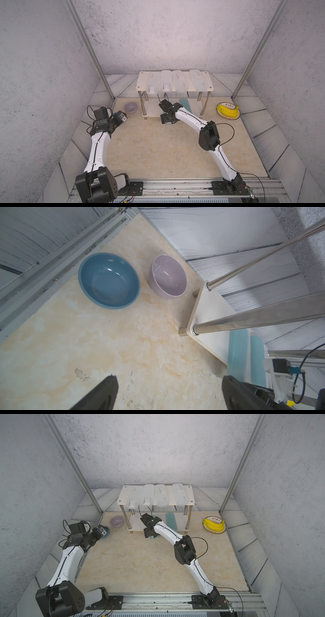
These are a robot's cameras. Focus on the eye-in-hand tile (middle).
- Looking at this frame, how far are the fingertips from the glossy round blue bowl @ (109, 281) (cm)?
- ~25.2 centimeters.
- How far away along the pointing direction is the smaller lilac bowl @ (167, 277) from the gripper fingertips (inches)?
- ~11.7 inches.
